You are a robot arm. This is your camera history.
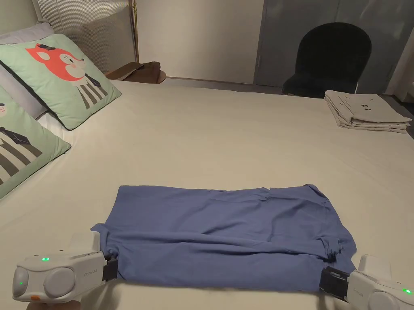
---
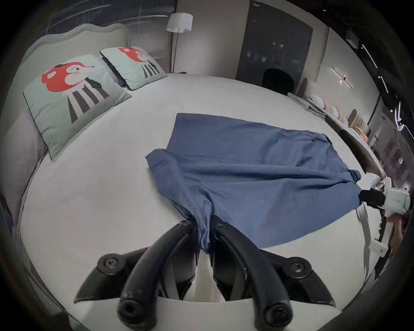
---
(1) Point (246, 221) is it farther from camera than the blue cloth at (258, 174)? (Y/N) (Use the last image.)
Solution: N
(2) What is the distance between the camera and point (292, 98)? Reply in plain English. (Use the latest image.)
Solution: Roughly 86.9 cm.
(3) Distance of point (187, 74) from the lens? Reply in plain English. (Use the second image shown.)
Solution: Around 88.0 cm.
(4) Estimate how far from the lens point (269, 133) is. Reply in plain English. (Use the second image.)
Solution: Depth: 30.1 cm.
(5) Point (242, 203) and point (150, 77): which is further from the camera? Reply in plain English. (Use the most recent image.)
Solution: Point (150, 77), by depth.
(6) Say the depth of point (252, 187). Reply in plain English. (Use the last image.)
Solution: The camera is 18.1 cm from point (252, 187).
